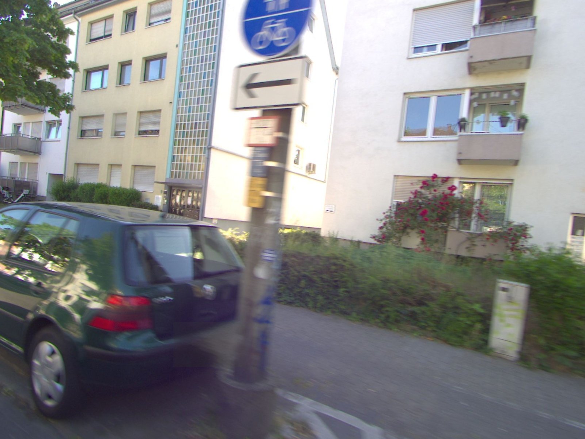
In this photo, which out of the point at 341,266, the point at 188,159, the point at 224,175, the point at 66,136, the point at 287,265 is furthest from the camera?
the point at 66,136

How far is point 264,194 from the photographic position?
2430 millimetres

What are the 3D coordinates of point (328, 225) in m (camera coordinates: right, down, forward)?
(1.39, 0.22, 14.05)

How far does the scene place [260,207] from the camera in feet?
8.03

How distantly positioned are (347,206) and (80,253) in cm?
1176

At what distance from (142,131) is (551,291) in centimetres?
1935

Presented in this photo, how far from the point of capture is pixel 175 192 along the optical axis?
17.9 meters

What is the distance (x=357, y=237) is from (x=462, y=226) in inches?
138

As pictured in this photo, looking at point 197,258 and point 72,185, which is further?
point 72,185

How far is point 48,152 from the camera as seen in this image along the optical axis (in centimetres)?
2336

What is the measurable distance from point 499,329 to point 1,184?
29418 millimetres

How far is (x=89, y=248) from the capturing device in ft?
8.27

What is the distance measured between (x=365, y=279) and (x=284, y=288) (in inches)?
56.6

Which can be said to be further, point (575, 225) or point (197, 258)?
point (575, 225)

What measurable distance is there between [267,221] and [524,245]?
32.9ft

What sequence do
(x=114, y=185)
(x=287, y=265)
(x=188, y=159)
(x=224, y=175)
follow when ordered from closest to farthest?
(x=287, y=265)
(x=224, y=175)
(x=188, y=159)
(x=114, y=185)

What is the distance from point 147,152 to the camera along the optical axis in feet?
60.2

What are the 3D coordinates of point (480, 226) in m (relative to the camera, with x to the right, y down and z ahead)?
(5.61, 0.20, 11.07)

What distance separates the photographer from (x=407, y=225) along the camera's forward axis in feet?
37.9

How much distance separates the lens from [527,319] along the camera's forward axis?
5.27 m

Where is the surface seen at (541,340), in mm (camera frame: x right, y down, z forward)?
(3211, 1501, 4767)

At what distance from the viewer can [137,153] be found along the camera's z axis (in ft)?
61.4

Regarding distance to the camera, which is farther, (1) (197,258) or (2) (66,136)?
(2) (66,136)
